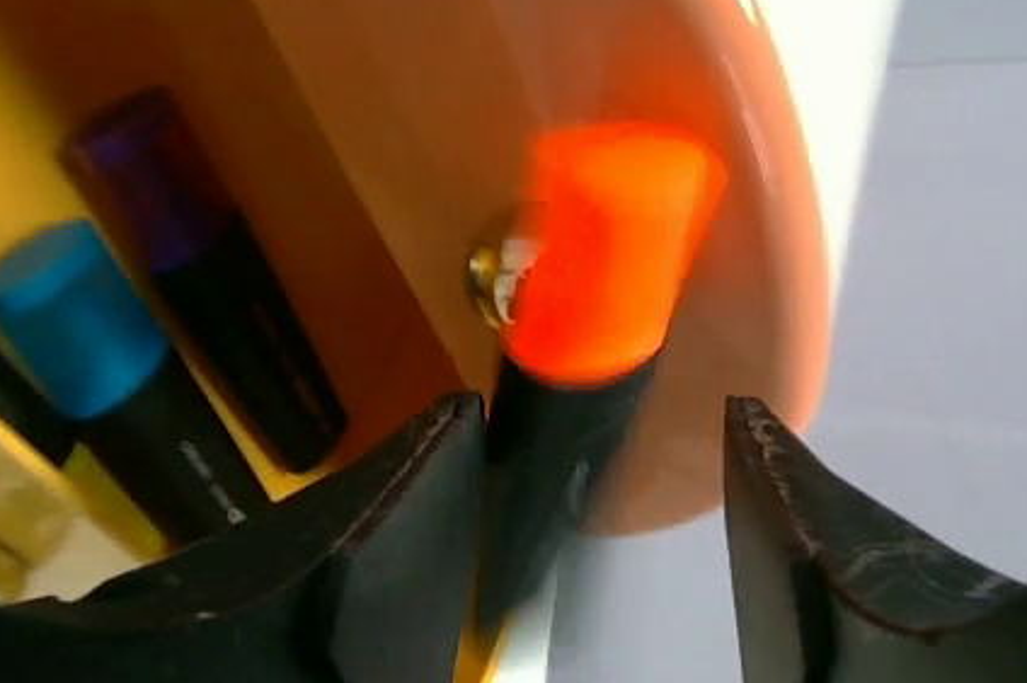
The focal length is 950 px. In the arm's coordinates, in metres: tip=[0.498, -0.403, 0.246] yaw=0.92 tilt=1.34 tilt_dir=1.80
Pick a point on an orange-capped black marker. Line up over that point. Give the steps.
Orange-capped black marker: pixel (606, 262)
Where the gripper would land: (99, 383)
Offset right in the picture ~ -0.010 m, after correcting for the viewing angle (in raw pixels, the point is right of the landing spot)
Offset up in the picture ~ 0.024 m
Picture right, in the arm's axes = (cos(yaw), sin(yaw)) = (cos(0.92), sin(0.92)) = (0.606, 0.796)
Picture up, in the arm's axes = (-sin(yaw), cos(yaw)) = (-0.796, 0.606)
Move = offset right * picture right + offset up * picture up = -0.010 * (0.606, 0.796) + 0.024 * (-0.796, 0.606) = (-0.025, 0.007) m
New position = tip + move = (0.498, -0.403) + (-0.025, 0.007) = (0.473, -0.396) m
Distance to move = sqrt((-0.025)**2 + 0.007**2) = 0.026 m
Already lined up (within 0.02 m)? 0.026 >= 0.02, so no
